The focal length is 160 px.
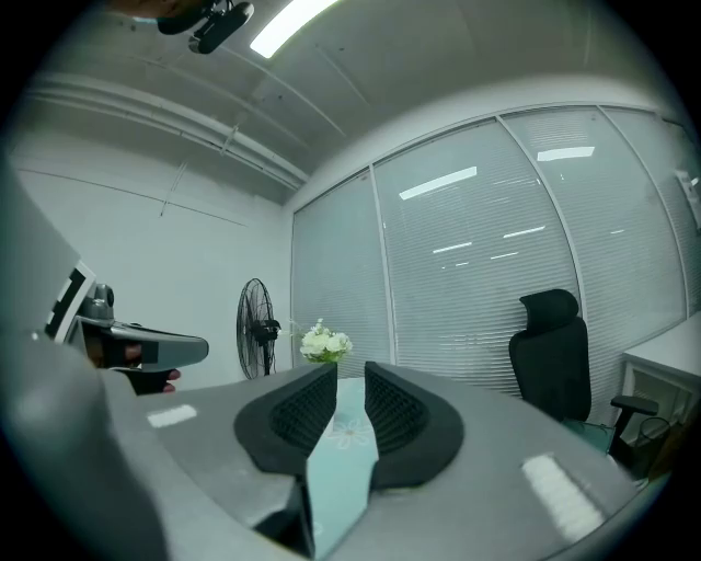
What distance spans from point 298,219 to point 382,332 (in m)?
1.546

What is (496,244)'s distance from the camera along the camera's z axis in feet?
2.295

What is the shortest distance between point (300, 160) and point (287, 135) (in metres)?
0.407

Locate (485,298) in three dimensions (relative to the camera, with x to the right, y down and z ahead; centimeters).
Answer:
(70.4, 9.0, 71.2)

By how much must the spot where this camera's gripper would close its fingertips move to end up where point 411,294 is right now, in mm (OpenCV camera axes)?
(381, 26, 858)

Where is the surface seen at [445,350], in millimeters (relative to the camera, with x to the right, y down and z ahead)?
(528, 380, 801)

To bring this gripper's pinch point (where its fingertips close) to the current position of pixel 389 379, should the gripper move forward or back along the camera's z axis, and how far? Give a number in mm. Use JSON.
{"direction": "back", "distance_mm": 22}

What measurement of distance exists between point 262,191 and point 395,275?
6.680 feet

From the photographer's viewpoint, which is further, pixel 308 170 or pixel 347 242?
pixel 308 170

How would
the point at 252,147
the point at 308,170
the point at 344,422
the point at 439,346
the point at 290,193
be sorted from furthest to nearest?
1. the point at 290,193
2. the point at 308,170
3. the point at 252,147
4. the point at 439,346
5. the point at 344,422

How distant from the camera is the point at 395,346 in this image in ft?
3.199

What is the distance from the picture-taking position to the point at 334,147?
161.3cm

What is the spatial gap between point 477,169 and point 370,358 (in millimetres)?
1429

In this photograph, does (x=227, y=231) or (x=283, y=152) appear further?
(x=283, y=152)

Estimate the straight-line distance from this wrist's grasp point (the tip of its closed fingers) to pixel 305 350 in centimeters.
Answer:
39.2

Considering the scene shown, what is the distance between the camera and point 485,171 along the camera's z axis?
0.733m

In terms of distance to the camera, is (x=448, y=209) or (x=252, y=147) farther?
(x=252, y=147)

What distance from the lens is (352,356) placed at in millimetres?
1161

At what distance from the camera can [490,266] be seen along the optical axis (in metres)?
0.714

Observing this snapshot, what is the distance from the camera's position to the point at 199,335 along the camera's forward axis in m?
1.117

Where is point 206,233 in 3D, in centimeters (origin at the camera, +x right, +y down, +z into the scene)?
(-141.8, -46.9, 131.2)

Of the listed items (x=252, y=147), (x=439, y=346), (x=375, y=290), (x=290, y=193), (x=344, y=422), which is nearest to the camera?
(x=344, y=422)

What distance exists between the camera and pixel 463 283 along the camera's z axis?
79.1cm

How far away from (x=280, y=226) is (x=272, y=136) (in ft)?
4.431

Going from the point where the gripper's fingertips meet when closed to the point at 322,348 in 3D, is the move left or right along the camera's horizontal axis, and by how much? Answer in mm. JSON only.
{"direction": "left", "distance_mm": 62}

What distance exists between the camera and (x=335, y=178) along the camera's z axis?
4.978 ft

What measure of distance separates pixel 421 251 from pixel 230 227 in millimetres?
1842
